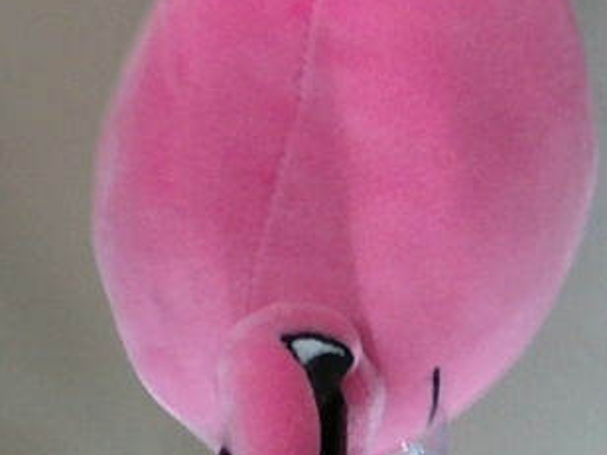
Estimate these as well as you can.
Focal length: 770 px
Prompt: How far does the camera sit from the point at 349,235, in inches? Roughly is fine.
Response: 6 in.

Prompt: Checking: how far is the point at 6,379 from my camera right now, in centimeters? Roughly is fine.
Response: 65 cm.

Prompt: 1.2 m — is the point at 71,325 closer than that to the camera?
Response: Yes.

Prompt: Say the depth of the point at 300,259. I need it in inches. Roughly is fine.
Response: 6 in.

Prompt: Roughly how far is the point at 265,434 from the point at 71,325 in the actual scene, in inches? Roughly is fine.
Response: 19 in.

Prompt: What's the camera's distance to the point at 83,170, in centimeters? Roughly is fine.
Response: 46 cm.

